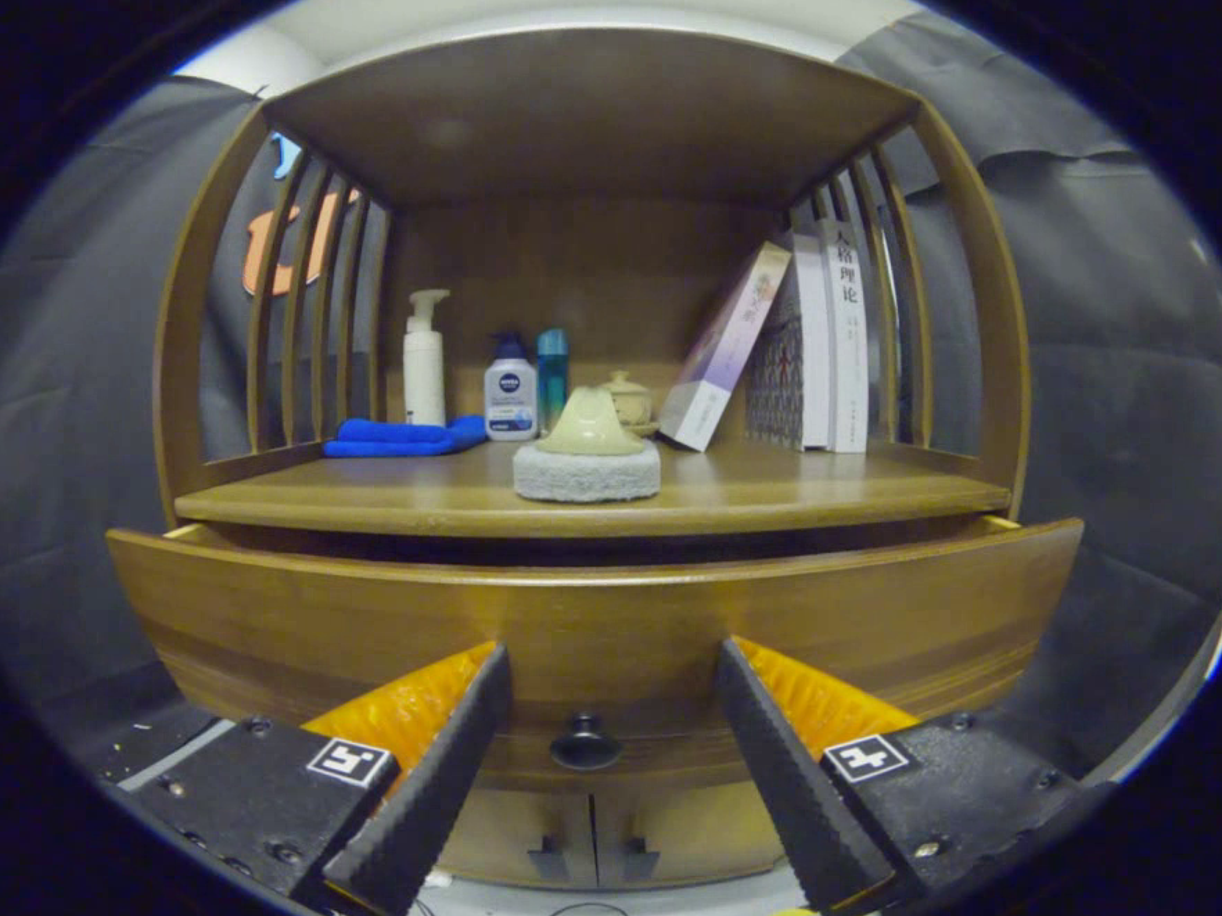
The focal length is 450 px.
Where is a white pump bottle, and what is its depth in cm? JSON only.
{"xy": [426, 408], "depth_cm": 44.5}
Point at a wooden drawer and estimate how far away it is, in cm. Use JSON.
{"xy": [284, 629], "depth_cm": 13.4}
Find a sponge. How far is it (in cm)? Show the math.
Location: (556, 477)
Edges: (514, 473), (659, 472)
Apparent size = √((659 − 514)² + (473 − 472)²) = 145 px
True size ≈ 7.0 cm
Depth = focal length × true size / apparent size = 450 × 7.0 / 145 = 21.7 cm
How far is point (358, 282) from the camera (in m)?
0.44
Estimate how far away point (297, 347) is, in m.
0.31
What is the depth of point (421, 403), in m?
0.44
